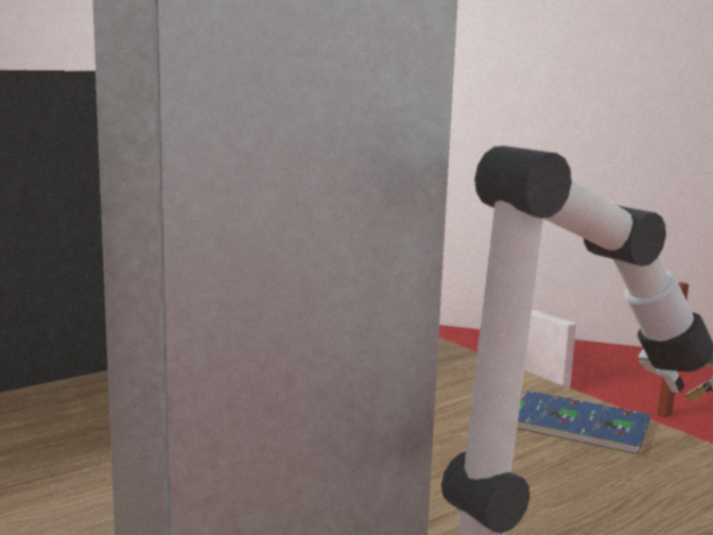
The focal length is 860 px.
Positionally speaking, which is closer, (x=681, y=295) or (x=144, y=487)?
(x=144, y=487)

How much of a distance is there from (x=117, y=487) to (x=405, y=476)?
363 millimetres

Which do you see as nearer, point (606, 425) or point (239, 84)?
point (239, 84)

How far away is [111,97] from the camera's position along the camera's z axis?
855 mm

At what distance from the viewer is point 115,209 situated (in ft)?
2.910

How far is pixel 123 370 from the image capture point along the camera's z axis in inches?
36.09

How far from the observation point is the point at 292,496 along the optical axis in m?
0.834

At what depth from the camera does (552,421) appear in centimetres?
141.5

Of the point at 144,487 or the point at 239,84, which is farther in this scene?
the point at 144,487

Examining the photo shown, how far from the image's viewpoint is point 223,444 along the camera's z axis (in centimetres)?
78.7

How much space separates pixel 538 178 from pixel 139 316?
39.1 centimetres

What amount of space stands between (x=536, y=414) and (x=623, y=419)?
14.1 centimetres

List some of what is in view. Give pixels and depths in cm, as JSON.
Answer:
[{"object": "book", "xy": [583, 421], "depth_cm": 142.0}]

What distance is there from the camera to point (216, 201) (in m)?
0.731

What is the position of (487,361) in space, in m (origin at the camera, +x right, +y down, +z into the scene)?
(0.117, 0.084, 0.777)

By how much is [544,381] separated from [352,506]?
0.839 m

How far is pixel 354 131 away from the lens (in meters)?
0.773

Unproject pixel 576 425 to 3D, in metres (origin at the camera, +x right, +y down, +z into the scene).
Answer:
(0.356, 0.255, 1.406)
